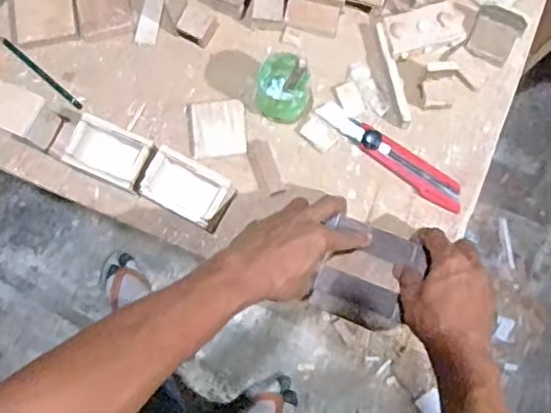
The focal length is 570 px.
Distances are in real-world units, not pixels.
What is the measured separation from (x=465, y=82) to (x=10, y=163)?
0.543 metres

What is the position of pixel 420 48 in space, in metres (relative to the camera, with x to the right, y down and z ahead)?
(0.167, -0.183, 0.657)

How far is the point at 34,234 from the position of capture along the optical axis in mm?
1457

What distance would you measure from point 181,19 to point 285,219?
27.1 centimetres

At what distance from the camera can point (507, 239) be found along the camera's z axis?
149.6 cm

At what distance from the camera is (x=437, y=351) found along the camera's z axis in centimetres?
50.7

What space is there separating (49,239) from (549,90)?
1.389 metres

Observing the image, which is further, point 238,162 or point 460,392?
point 238,162

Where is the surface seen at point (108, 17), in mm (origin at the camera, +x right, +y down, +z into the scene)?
(-204, -230, 663)

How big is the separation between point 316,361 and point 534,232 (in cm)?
63.7

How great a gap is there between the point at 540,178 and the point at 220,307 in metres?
1.314

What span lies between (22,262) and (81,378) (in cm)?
120.3

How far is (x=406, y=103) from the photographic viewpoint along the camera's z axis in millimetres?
644

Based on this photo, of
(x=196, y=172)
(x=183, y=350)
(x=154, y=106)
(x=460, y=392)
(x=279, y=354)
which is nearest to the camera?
(x=183, y=350)

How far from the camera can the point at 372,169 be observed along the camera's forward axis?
651 millimetres

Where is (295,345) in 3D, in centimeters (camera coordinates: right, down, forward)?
(4.6, 33.9, 144.7)

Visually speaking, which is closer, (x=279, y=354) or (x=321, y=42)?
(x=321, y=42)

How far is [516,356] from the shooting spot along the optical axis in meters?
1.481

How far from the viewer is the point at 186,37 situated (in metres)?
0.656

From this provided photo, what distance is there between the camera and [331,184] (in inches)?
25.55

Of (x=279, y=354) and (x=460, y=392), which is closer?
(x=460, y=392)

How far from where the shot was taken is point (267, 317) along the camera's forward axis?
1.440 meters

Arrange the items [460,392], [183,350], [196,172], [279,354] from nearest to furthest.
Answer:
[183,350] < [460,392] < [196,172] < [279,354]
